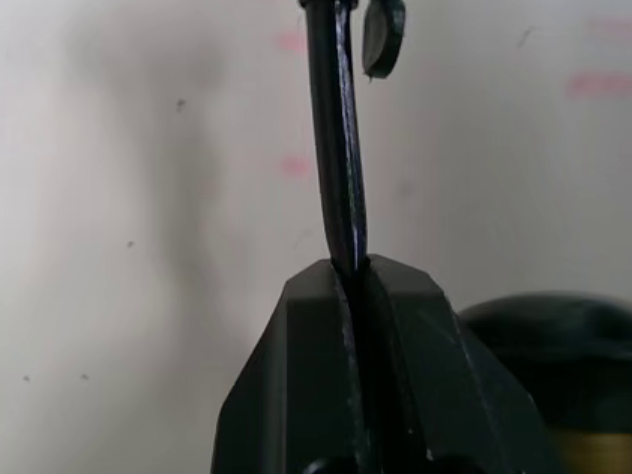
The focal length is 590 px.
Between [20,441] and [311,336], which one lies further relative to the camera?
[20,441]

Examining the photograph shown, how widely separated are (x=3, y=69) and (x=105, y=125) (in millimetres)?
30

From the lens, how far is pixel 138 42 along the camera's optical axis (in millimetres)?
152

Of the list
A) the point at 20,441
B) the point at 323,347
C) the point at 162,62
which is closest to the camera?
the point at 323,347

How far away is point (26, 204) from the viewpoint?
0.134 metres

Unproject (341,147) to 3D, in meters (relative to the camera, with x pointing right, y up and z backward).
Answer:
(0.004, 0.014, -0.091)

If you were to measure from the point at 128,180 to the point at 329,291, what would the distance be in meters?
0.079

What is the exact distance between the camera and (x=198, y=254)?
0.454ft

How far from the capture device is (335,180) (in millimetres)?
92

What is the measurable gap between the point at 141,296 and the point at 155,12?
0.078 metres

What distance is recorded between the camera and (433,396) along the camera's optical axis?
64mm

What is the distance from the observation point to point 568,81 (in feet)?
0.579

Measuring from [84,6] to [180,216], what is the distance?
2.56 inches

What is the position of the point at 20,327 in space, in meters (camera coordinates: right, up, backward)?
(-0.065, -0.020, -0.127)

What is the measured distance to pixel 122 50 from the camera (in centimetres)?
15.0

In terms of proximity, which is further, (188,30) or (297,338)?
(188,30)

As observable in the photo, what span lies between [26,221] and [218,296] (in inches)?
1.87

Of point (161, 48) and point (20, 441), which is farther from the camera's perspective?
point (161, 48)

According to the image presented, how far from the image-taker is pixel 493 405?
0.212 feet

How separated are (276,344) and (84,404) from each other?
0.071m

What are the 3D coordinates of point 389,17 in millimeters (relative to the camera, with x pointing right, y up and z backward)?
(12, 35, -94)

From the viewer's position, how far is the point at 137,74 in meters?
0.149

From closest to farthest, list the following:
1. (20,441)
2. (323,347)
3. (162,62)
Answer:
(323,347)
(20,441)
(162,62)
